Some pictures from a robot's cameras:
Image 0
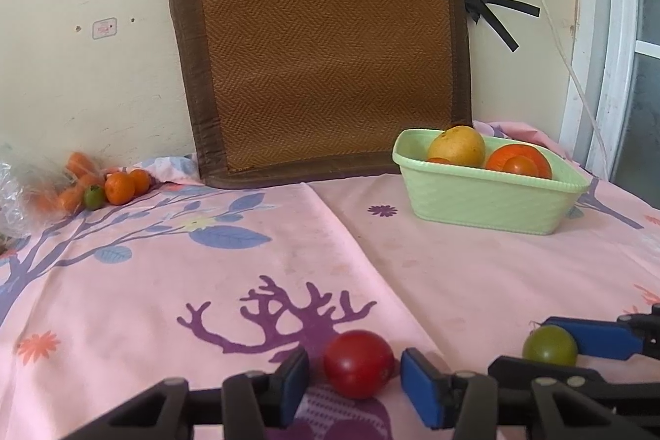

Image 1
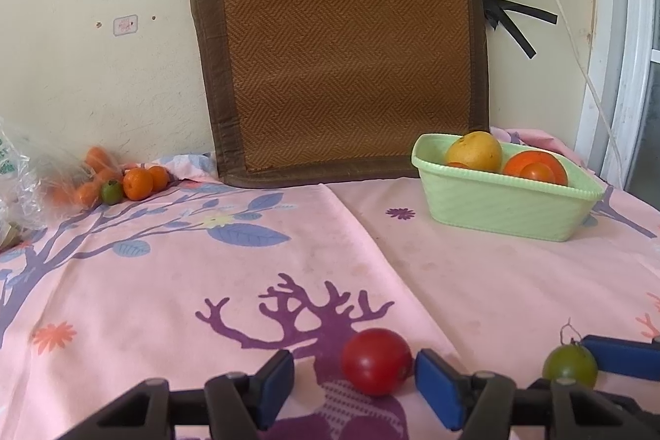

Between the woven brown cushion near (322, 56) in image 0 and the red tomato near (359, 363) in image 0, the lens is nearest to the red tomato.
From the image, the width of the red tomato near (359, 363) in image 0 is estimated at 1.2 inches.
